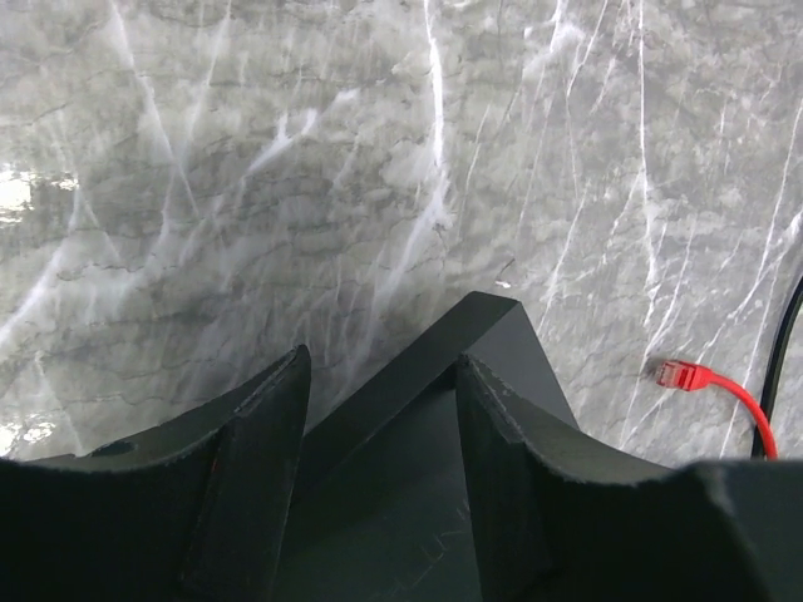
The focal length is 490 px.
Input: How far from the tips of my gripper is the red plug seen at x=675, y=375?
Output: 166 mm
